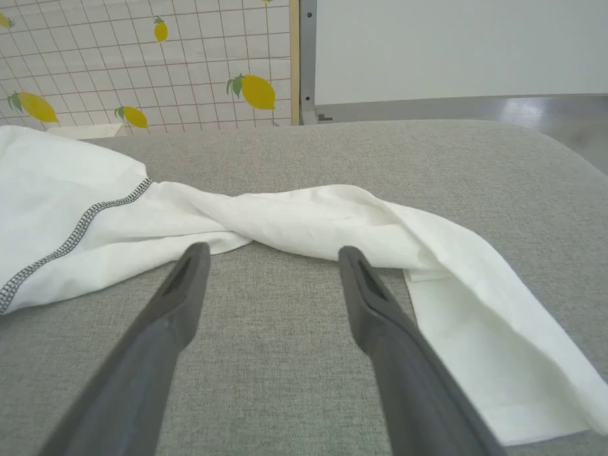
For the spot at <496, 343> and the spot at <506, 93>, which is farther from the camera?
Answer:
The spot at <506, 93>
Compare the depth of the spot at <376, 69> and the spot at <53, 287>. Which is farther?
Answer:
The spot at <376, 69>
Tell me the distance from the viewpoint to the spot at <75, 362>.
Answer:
About 15.5 centimetres
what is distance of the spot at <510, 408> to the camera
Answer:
About 16.2 centimetres
